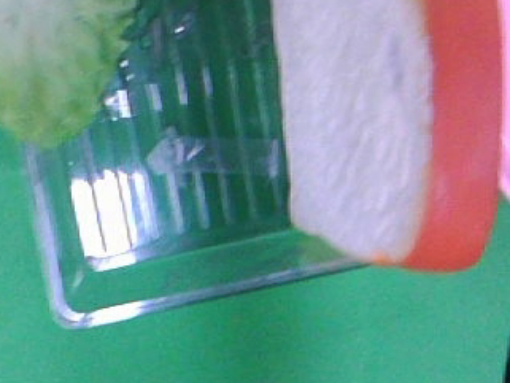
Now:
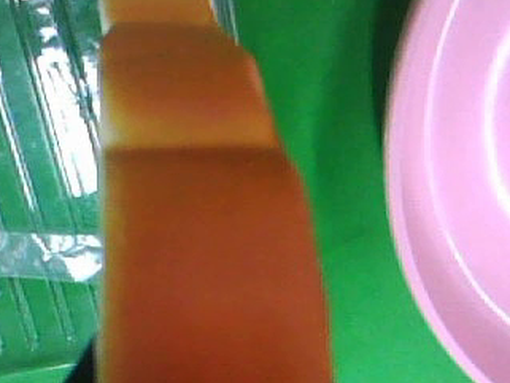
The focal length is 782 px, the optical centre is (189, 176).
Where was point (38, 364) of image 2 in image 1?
[207, 243]
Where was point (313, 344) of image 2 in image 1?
moved
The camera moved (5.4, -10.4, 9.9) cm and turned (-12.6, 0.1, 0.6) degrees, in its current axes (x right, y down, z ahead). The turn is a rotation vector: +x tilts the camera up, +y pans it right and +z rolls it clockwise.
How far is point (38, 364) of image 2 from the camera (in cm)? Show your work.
Same point in image 1: (207, 243)
Lens distortion: small
With the camera's turn undone = (207, 243) rotated by (12.6, -0.1, -0.6) degrees = (206, 70)
Shift in y = 70 - 364 = -294 px
Pixels from centre = 70 - 176 = -106 px
Depth = (focal length * move down - pixels from centre * move ahead) / shift = (782 * (-10.4) - (-106) * 9.9) / (-294) = (-8132.8 - (-1049.4)) / (-294) = -7083.4 / (-294) = 24.1 cm
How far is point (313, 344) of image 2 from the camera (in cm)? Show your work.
Same point in image 1: it moved, so can't triangulate
Estimated depth: about 6.4 cm
